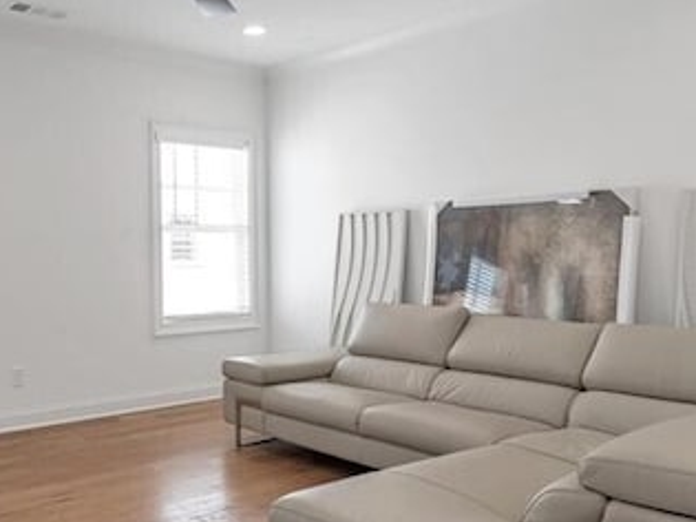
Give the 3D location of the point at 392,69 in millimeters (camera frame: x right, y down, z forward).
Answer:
(295, -1398, 5526)

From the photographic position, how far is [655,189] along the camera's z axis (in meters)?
4.29

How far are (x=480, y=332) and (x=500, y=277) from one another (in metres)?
0.52

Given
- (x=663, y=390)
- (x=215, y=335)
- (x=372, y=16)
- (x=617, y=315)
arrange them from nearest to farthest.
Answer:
1. (x=663, y=390)
2. (x=617, y=315)
3. (x=372, y=16)
4. (x=215, y=335)

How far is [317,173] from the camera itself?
6.03m

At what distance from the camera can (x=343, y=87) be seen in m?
5.84

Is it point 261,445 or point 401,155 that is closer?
point 261,445

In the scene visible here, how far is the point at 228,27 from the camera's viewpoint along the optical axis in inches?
202

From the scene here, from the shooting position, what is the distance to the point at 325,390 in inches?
170

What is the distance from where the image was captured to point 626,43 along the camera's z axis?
437 centimetres

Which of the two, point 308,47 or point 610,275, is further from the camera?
point 308,47

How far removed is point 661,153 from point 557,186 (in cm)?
59

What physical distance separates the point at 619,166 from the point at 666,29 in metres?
0.73

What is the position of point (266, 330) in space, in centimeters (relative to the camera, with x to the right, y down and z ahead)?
(-73, 61, 646)

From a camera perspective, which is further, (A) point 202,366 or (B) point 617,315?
(A) point 202,366

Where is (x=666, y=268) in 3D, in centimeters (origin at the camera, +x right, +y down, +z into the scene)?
(161, 4, 423)

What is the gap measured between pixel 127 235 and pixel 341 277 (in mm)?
1674

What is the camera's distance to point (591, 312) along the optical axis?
4.35 metres

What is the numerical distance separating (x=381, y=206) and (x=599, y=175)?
5.22 ft

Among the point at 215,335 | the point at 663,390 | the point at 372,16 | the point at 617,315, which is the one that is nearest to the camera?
the point at 663,390

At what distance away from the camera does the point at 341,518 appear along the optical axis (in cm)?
221

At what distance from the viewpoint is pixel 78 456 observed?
4.21 m

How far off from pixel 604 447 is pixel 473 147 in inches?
124
